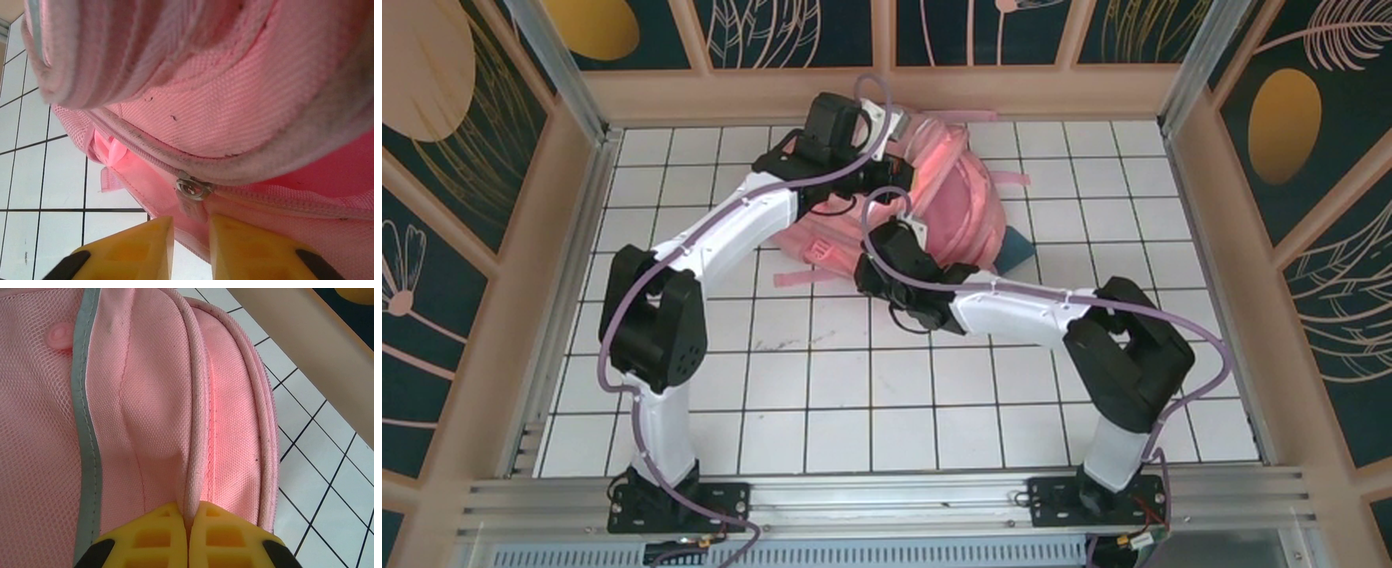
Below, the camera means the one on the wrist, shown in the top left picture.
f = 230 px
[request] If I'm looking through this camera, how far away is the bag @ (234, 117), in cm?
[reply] 6.0
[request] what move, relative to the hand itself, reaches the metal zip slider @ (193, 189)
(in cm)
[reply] right: 0.0; up: 2.1; back: 0.2
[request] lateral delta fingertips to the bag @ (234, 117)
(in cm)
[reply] right: 1.0
